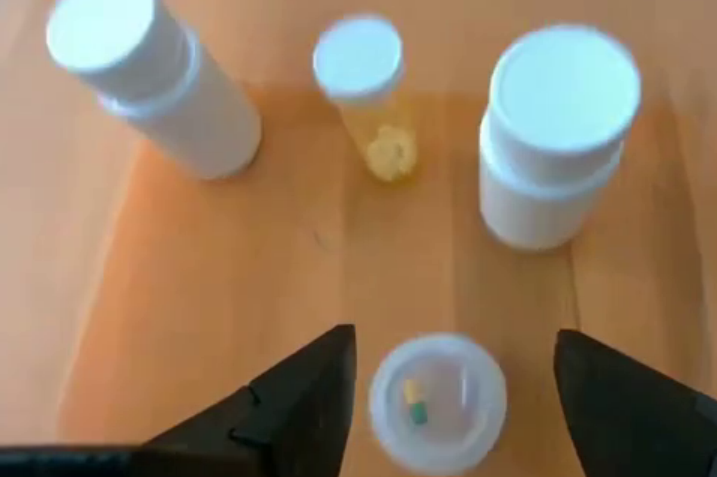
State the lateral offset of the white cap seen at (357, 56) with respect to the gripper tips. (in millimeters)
left: 28 millimeters

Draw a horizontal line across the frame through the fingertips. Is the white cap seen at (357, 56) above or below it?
above

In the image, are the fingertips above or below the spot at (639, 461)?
above

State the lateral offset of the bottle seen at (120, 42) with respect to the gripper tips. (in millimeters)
left: 98 millimeters

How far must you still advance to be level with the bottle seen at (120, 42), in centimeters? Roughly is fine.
6 centimeters

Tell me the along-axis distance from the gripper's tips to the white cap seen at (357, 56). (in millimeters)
57 millimeters

